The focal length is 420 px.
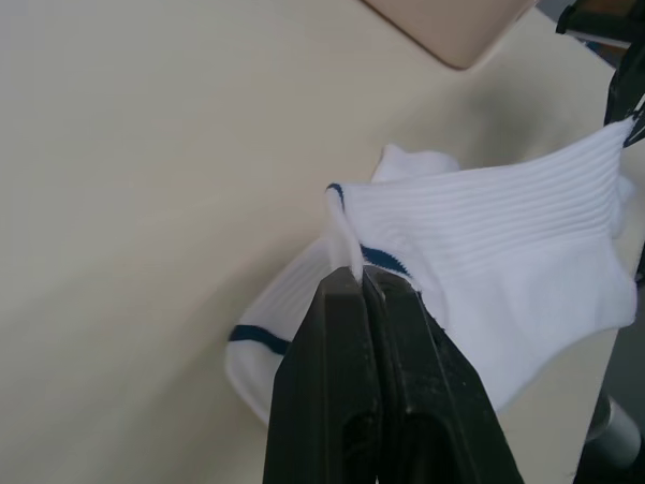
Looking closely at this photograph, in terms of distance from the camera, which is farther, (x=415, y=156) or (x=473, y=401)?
(x=415, y=156)

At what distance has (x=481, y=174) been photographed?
156 mm

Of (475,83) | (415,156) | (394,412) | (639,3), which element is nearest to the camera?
(394,412)

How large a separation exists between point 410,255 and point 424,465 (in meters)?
0.08

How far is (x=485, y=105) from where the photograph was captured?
14.75 inches

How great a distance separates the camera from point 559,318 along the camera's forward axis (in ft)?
0.54

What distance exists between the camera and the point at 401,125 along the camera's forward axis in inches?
12.03

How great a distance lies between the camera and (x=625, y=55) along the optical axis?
20.6cm

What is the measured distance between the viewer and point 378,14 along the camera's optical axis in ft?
1.32

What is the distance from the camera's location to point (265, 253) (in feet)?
0.66

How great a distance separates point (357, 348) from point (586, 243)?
0.503 ft

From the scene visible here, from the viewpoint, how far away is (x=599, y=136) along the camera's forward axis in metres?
0.17

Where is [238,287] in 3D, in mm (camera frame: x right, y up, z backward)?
(-36, -20, -186)

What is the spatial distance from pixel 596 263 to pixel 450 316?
0.275ft

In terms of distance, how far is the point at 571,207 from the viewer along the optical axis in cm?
17.1

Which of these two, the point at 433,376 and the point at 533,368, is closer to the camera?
the point at 433,376

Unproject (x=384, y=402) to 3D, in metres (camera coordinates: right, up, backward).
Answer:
(0.009, -0.023, -0.061)

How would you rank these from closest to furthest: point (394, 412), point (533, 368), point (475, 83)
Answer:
point (394, 412), point (533, 368), point (475, 83)

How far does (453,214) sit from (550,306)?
5.7cm

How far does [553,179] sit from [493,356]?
7.5cm

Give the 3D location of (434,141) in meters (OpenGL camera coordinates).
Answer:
(0.081, 0.073, -0.308)

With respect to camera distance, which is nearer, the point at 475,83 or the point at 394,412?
the point at 394,412

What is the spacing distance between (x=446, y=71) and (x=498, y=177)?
267mm
